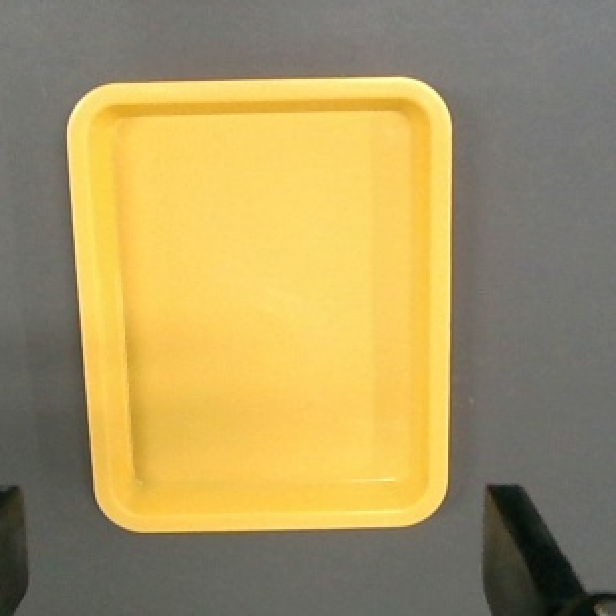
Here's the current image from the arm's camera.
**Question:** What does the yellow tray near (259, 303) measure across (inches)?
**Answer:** It's about 10.5 in across.

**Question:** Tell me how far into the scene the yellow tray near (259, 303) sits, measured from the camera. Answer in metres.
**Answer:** It's 0.586 m away.

